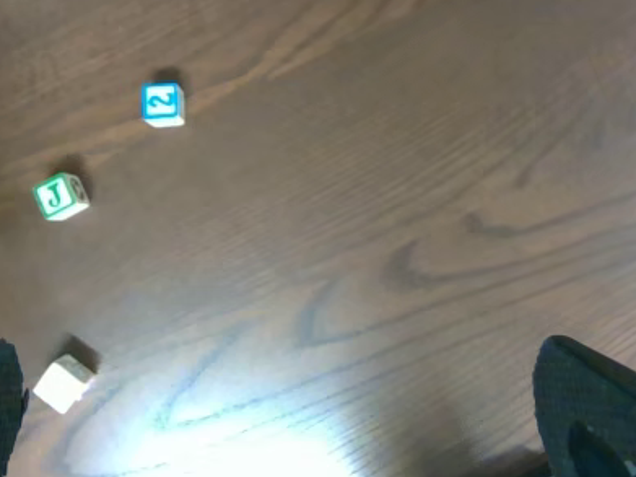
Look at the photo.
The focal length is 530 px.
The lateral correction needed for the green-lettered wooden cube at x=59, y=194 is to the left.
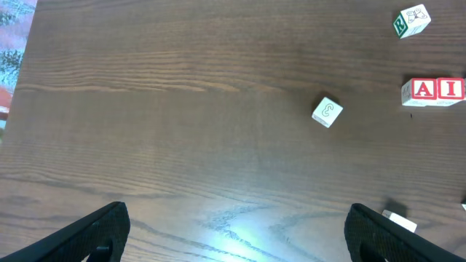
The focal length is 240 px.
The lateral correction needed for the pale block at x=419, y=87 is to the right.
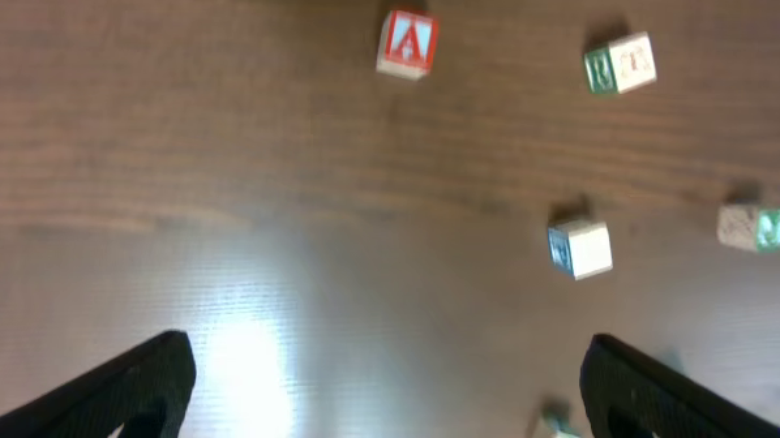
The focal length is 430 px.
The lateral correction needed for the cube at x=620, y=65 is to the right.
